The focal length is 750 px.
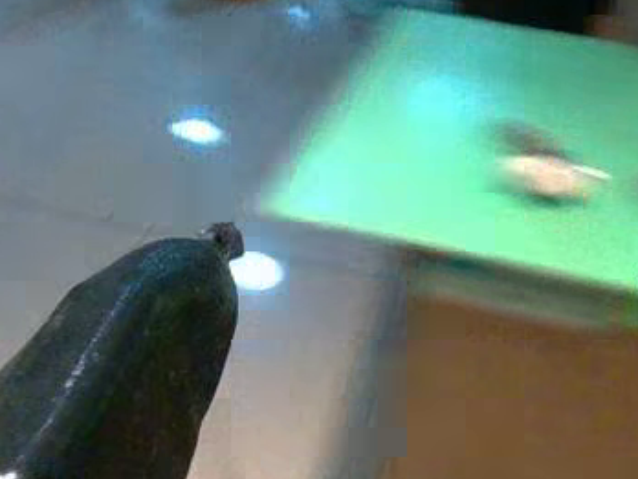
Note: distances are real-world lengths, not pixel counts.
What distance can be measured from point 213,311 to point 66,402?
0.03m

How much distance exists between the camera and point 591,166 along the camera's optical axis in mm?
552

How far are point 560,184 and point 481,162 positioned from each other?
65 millimetres

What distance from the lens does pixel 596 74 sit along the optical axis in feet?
2.47

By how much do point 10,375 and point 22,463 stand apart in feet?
0.04

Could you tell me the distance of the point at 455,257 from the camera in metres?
0.45

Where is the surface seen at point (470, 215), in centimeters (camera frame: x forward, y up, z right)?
(48.4, 1.6, 9.9)

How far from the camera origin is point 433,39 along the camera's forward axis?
2.594 ft

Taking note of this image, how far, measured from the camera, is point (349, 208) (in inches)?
18.95

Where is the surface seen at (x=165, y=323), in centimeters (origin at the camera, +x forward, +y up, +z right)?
(8.2, -0.9, -1.6)

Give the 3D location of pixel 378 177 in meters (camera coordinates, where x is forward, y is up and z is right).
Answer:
(0.515, 0.043, 0.042)

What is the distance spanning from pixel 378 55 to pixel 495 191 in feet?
0.89

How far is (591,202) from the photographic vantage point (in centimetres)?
50.8

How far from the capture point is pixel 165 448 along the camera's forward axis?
0.08m

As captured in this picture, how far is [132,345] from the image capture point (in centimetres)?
7.6

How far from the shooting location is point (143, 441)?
0.08m
